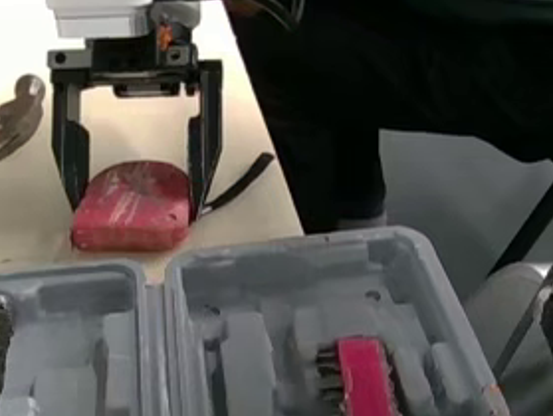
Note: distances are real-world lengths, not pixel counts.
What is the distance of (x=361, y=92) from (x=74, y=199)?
585 mm

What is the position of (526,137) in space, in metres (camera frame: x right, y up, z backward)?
(0.300, 0.083, -0.965)

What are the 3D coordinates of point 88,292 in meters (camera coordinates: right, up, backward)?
(-0.084, -0.038, -0.341)

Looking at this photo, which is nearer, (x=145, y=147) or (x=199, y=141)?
(x=199, y=141)

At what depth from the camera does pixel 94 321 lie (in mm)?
334

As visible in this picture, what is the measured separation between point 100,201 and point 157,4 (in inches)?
3.97

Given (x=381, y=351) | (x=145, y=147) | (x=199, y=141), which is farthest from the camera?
(x=145, y=147)

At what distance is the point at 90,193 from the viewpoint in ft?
1.267

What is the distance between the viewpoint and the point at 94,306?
0.341 m

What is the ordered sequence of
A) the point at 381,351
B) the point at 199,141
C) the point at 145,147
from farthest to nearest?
the point at 145,147
the point at 199,141
the point at 381,351

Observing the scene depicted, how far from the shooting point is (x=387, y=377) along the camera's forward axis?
298 mm

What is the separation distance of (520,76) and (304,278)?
62.2 cm

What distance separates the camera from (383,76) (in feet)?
2.940

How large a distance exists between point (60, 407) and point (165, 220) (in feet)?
0.365

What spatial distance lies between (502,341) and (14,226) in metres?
0.268

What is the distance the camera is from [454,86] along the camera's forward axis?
0.898 m

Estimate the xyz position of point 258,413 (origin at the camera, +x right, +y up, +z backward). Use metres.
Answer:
(-0.007, -0.077, -0.288)

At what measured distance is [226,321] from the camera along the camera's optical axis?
12.79 inches

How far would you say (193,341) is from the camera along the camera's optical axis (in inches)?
12.44

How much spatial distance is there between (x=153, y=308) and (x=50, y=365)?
4.9 centimetres

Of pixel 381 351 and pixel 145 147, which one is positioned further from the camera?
pixel 145 147

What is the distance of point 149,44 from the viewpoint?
1.206 ft
